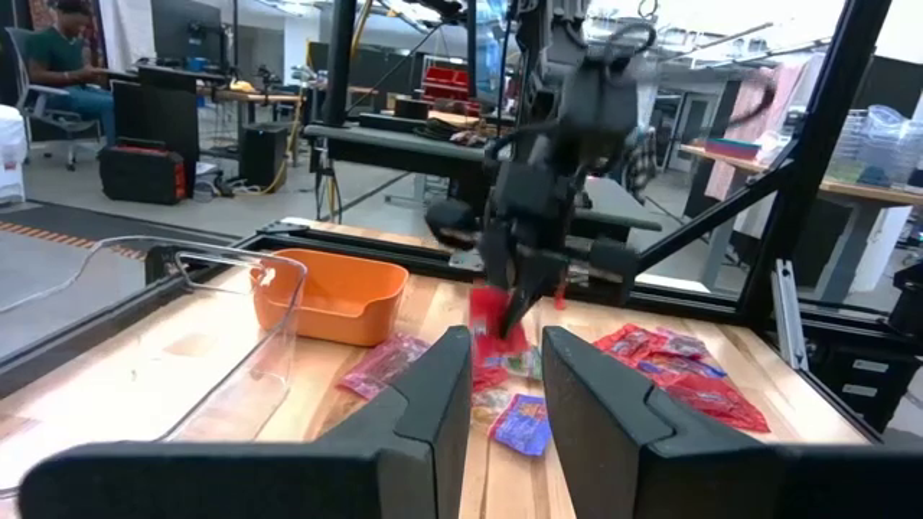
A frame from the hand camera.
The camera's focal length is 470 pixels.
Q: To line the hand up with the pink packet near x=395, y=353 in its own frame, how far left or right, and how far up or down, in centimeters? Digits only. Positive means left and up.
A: 8.1, -18.7
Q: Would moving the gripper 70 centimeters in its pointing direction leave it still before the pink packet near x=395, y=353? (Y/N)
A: N.
